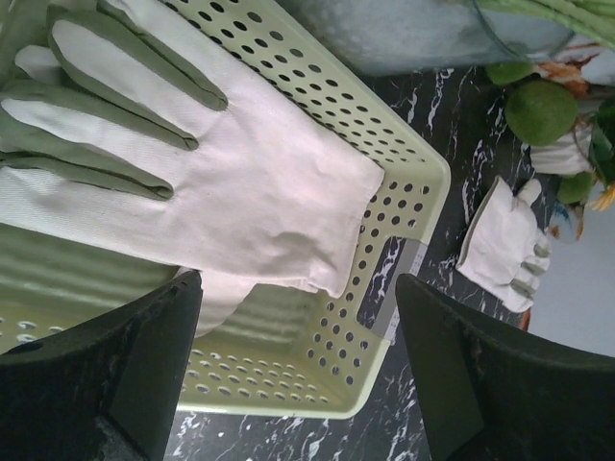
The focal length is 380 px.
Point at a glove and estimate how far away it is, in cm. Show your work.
Location: (504, 249)
Edge pixels: (490, 292), (536, 179)
Size in the image = √((536 − 490)² + (292 − 179)²) = 122 px
True size ≈ 18.3 cm
Depth = focal length × true size ÷ size in the image = 380 × 18.3 ÷ 122 = 57.0 cm
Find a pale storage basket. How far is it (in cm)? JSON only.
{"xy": [314, 367], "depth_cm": 31.7}
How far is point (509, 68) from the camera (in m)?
0.44
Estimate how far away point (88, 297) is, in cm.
23.0
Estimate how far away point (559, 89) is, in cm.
47.2
